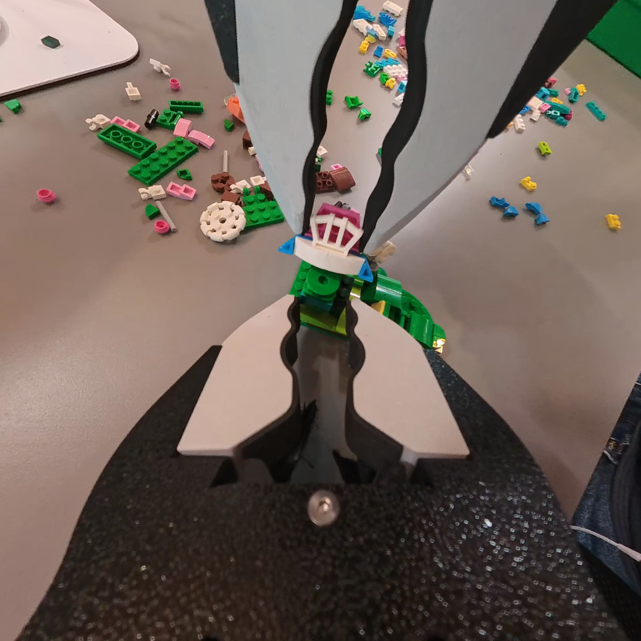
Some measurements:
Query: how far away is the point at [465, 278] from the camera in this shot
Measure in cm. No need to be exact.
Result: 20
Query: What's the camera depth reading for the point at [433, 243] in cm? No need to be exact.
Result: 21
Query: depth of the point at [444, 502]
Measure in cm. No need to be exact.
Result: 5
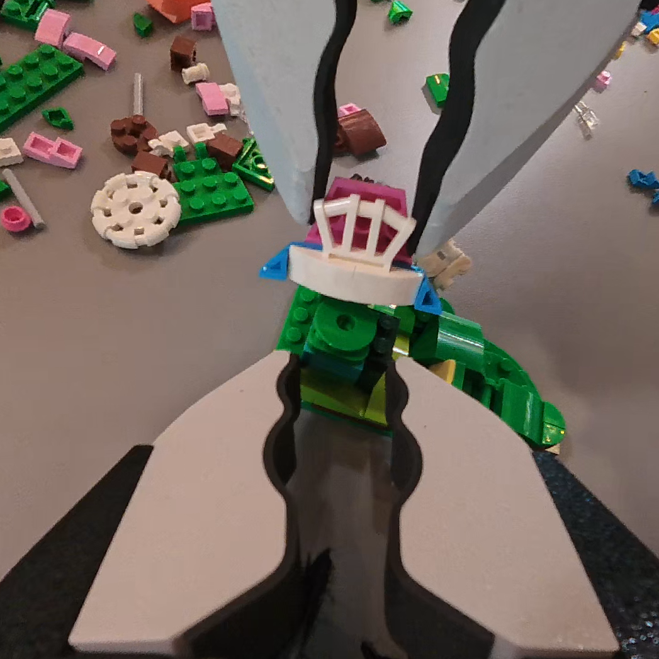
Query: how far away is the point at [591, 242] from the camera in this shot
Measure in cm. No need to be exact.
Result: 23
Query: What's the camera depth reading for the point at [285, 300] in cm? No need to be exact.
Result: 18
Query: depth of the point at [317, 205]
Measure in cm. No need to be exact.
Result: 12
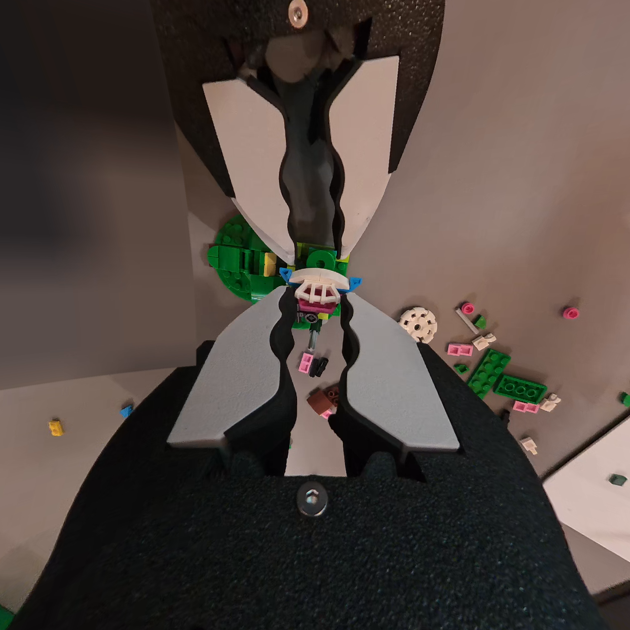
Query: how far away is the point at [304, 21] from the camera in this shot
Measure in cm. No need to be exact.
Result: 8
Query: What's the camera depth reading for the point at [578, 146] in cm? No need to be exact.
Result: 15
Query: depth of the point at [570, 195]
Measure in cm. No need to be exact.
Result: 16
